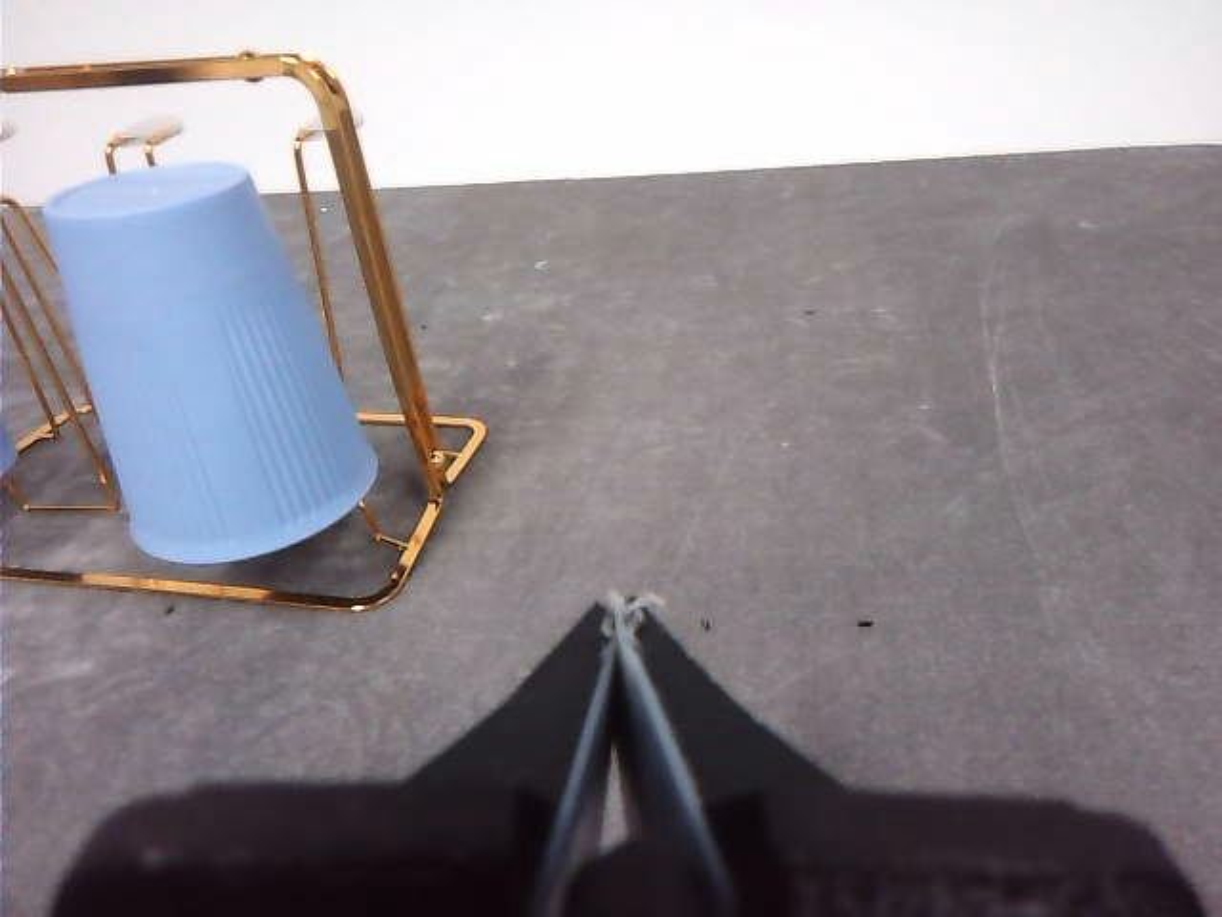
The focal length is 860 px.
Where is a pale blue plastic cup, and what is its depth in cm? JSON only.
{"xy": [235, 438], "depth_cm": 25.7}
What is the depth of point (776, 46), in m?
0.66
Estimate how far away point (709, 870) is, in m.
0.07
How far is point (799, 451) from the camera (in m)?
0.37
